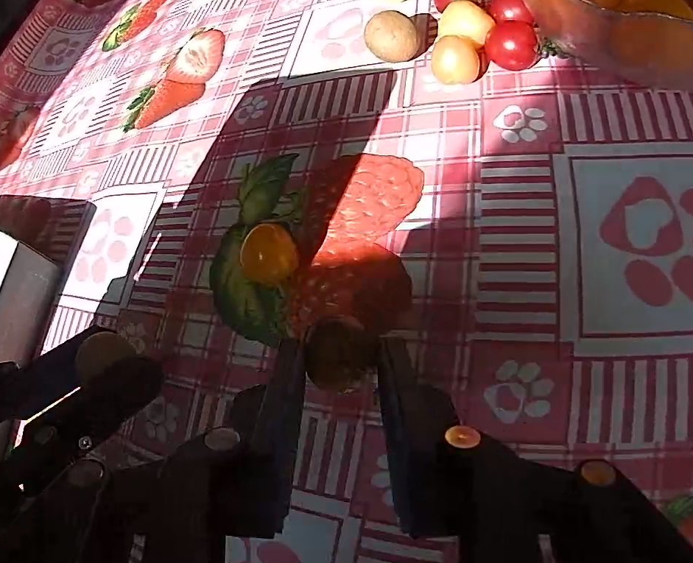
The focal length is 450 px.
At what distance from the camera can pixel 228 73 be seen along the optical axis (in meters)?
0.231

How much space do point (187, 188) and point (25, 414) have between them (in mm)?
128

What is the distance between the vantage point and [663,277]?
110 mm

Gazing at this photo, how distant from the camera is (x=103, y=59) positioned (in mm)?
335

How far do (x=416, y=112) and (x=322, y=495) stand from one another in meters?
0.142

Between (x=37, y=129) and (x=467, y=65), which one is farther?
(x=37, y=129)

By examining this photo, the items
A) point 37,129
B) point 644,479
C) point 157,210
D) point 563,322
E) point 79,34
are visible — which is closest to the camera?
point 644,479

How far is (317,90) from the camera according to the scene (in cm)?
19.5

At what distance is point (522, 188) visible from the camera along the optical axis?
0.139 m

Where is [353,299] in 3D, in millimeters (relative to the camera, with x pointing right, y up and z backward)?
(2, -6, -149)

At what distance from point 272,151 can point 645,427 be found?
0.574 ft

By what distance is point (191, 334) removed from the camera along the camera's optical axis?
0.170 meters

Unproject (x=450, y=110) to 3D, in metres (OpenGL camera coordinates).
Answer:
(0.040, 0.065, -0.162)

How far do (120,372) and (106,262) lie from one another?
9.6cm

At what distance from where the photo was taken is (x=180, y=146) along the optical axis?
221 millimetres

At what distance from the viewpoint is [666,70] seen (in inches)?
4.38

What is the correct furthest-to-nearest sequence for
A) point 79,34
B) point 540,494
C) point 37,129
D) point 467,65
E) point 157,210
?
1. point 79,34
2. point 37,129
3. point 157,210
4. point 467,65
5. point 540,494

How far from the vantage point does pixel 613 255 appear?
0.119m

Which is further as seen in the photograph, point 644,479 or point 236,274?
point 236,274

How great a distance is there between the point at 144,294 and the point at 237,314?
5.6cm

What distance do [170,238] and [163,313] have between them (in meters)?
0.037

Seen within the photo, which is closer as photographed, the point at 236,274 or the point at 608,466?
the point at 608,466

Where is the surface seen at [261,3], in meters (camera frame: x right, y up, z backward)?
(-0.055, 0.181, -0.253)
